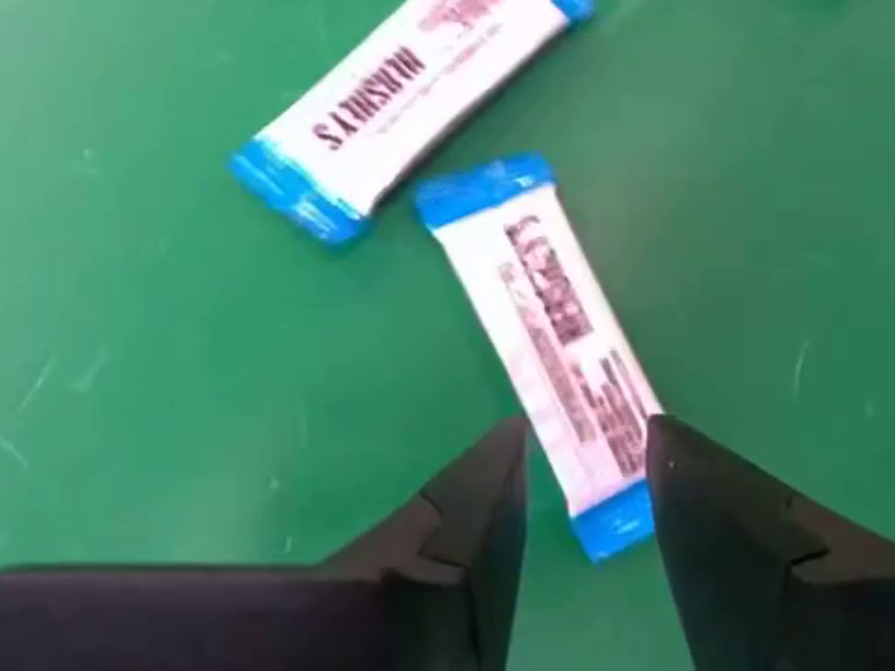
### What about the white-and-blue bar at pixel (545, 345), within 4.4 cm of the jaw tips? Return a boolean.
true

